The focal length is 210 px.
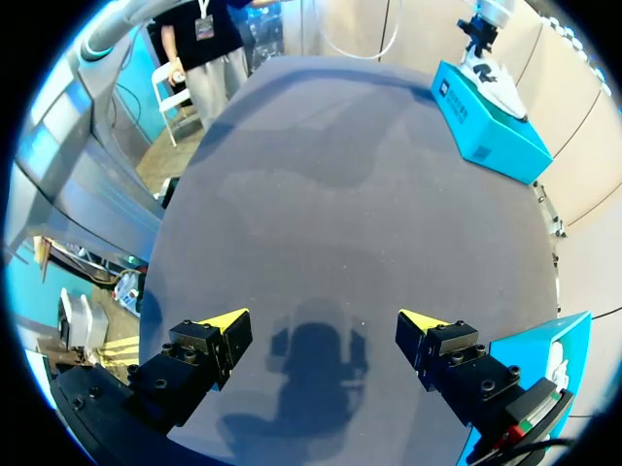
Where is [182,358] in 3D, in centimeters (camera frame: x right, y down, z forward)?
(-5.4, 4.6, 5.4)

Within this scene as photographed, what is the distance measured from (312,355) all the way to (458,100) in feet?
2.14

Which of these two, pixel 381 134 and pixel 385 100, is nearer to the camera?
pixel 381 134

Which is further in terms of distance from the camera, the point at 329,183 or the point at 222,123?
the point at 222,123

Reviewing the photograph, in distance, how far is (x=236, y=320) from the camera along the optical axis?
9.2 cm

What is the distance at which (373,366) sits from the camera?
0.24 metres

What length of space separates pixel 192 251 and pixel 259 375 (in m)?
0.23

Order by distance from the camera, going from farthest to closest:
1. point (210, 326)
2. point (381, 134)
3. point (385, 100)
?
point (385, 100) → point (381, 134) → point (210, 326)

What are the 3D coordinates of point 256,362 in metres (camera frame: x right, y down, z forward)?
(-0.097, 0.175, 0.240)

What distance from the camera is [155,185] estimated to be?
1.28 metres

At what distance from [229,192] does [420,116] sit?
0.51 meters

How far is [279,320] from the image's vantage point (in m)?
0.26

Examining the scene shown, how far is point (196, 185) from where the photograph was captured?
1.140ft

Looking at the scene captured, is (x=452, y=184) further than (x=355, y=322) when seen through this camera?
Yes

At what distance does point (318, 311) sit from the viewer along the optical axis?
10.65 inches

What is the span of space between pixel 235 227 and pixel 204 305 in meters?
0.14

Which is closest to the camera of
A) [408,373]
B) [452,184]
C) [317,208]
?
[408,373]

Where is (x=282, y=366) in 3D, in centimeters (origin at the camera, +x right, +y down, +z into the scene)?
(-5.9, 17.7, 24.0)

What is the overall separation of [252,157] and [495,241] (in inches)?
20.62

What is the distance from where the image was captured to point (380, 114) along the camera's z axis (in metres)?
0.43

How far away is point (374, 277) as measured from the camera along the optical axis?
0.945ft

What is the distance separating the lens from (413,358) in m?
0.08

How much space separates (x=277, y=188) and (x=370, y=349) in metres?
0.30
